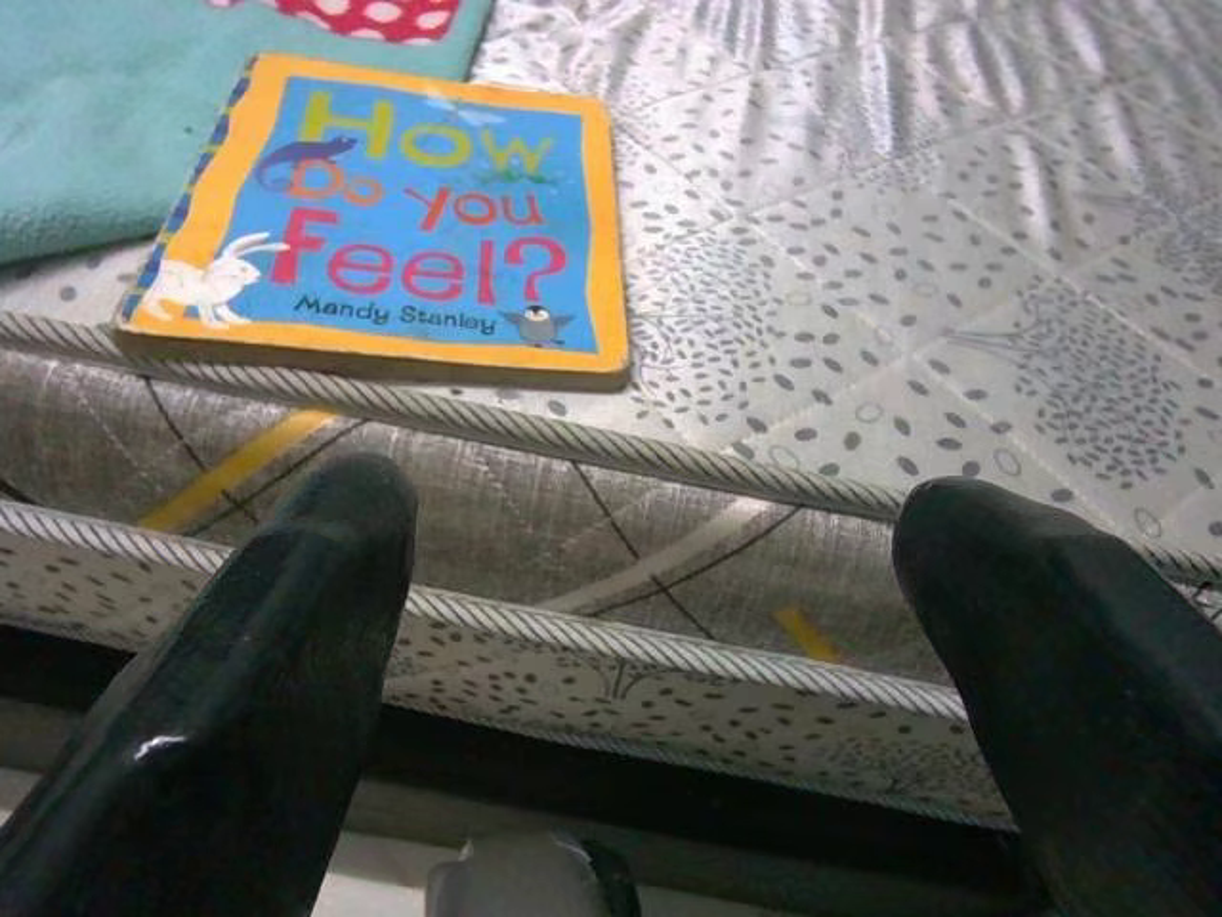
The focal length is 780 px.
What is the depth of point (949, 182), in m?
0.385
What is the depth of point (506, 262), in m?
0.307
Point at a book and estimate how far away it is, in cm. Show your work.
Location: (367, 211)
Edges: (185, 194), (619, 257)
Size in pixels = sqrt((619 - 185)**2 + (257 - 194)**2) = 439 px
Real size ~ 17.1 cm
Depth = focal length * real size / size in pixels = 780 * 17.1 / 439 = 30.4 cm
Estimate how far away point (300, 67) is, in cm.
36.7
